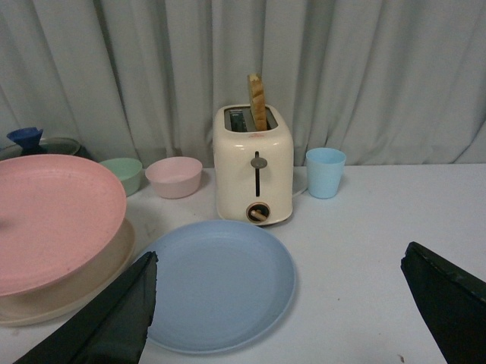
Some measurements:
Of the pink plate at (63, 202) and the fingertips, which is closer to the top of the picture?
the pink plate at (63, 202)
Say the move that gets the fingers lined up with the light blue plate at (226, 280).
32 millimetres left and 256 millimetres down
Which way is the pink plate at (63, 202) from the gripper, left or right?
left
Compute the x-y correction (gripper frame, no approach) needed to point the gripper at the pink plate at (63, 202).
266 millimetres left and 166 millimetres down
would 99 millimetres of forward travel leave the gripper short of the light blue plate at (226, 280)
yes
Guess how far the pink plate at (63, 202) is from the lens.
429 millimetres
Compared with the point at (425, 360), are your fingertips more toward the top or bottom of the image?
top
